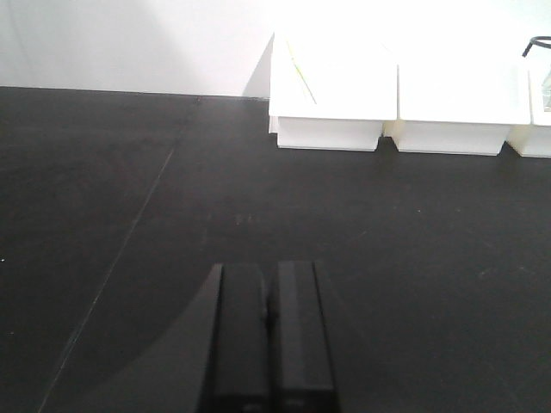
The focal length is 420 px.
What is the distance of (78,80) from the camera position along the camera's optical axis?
0.739 meters

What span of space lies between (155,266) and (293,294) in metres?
0.286

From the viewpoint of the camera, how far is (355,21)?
67.8 cm

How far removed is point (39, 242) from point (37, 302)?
7.8 cm

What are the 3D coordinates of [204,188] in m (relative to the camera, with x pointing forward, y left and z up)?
(0.471, 0.069, 0.000)

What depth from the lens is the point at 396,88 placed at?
0.524 meters

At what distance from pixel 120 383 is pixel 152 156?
488 millimetres

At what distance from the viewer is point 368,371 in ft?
0.240

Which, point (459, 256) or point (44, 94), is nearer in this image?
point (459, 256)

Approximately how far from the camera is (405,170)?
51.7cm

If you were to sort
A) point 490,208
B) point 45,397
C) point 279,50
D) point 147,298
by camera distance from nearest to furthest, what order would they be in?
point 45,397
point 147,298
point 490,208
point 279,50

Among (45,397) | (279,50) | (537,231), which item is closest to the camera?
(45,397)

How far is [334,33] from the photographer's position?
2.248 ft

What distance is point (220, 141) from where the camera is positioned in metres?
0.578

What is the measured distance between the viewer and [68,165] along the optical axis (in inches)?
20.00

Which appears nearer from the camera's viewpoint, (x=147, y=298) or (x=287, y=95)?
(x=147, y=298)

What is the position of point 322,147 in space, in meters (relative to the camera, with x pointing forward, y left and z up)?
(0.560, -0.073, 0.053)

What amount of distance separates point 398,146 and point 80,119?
1.498ft

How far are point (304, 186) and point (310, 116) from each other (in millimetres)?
93

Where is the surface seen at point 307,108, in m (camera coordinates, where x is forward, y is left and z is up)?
(0.518, -0.050, 0.097)

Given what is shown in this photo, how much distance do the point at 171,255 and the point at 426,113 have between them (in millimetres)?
346

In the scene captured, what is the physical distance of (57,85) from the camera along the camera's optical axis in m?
0.743

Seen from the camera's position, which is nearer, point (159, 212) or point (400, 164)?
point (159, 212)
